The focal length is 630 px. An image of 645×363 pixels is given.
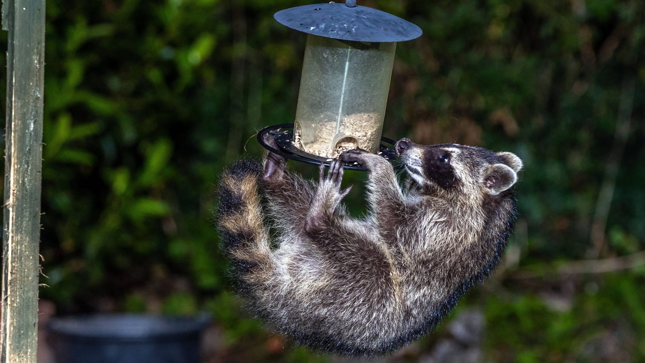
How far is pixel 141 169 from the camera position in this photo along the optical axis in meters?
5.16

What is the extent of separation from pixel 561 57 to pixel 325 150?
454 centimetres

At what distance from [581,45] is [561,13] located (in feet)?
1.73

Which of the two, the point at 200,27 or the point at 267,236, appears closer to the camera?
the point at 267,236

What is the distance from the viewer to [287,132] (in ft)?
10.2

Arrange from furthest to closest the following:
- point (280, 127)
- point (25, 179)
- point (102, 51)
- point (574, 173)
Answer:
point (574, 173) → point (102, 51) → point (280, 127) → point (25, 179)

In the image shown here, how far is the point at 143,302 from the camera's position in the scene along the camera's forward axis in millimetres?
5781

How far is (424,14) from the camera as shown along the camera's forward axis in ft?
19.6

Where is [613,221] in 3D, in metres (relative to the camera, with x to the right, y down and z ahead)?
(3.22, 0.44, 6.93)

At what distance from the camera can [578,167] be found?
266 inches

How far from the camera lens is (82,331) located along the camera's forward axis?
480cm

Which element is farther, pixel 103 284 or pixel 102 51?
pixel 103 284

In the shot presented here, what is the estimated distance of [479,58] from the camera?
6.07m

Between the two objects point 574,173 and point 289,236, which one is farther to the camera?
point 574,173

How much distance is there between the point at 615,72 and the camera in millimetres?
6586

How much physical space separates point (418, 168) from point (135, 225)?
3.02 meters

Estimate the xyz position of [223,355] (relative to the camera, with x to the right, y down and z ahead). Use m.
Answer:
(-0.88, 1.56, 5.62)

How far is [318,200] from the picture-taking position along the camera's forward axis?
112 inches

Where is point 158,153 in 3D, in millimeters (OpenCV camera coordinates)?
(-1301, -223, 4980)

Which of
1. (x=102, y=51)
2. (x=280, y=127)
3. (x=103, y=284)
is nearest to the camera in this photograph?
(x=280, y=127)

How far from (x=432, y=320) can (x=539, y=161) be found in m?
4.00

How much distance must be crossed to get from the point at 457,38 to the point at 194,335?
11.9ft

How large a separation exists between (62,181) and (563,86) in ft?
16.4
